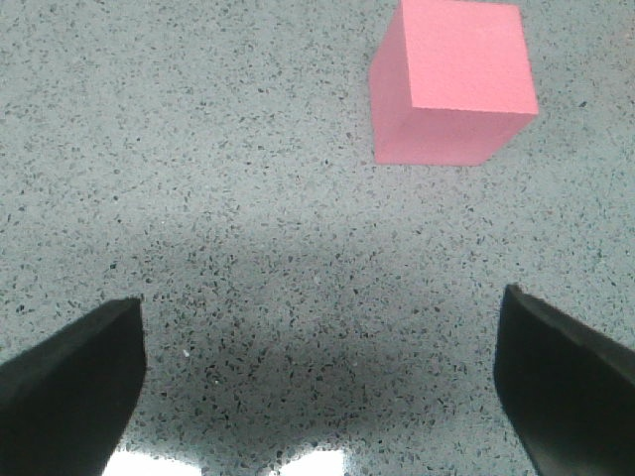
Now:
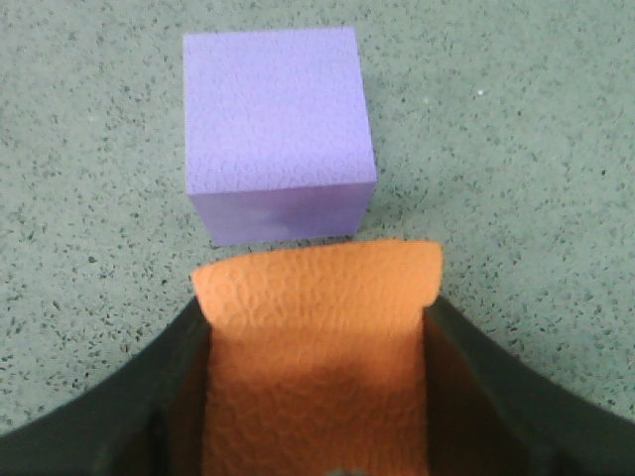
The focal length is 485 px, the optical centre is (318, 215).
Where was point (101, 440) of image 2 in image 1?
on the gripper
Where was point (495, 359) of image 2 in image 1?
on the gripper
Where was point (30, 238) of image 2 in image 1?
out of view
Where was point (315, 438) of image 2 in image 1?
out of view
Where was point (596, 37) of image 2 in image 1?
out of view
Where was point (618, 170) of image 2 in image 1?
out of view
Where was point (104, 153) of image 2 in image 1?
out of view
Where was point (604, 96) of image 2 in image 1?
out of view
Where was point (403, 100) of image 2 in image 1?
out of view
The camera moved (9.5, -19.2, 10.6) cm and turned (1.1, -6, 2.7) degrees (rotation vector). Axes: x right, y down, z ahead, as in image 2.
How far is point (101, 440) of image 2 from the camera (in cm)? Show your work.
Same point in image 1: it moves with the camera, so can't triangulate
Estimated depth ~ 6.4 cm
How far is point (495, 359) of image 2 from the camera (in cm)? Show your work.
Same point in image 1: it moves with the camera, so can't triangulate
Estimated depth ~ 8.6 cm
